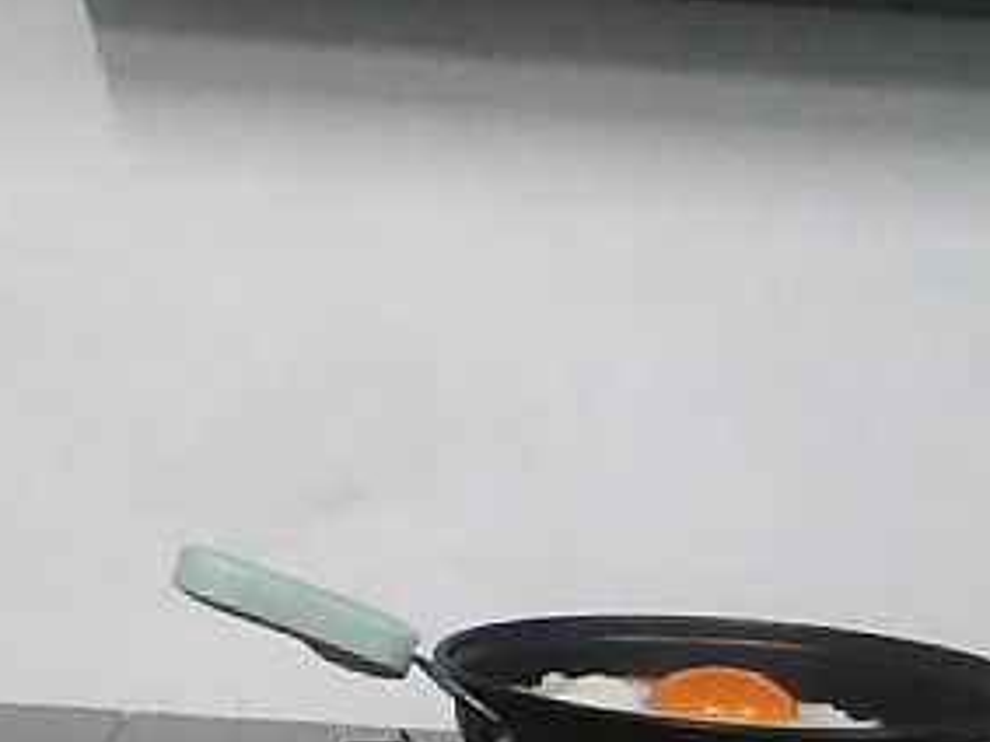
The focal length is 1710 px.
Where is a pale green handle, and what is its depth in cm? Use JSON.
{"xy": [344, 628], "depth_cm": 41.2}
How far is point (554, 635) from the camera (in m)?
0.532
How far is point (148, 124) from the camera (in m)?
0.691
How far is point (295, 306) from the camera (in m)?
0.709
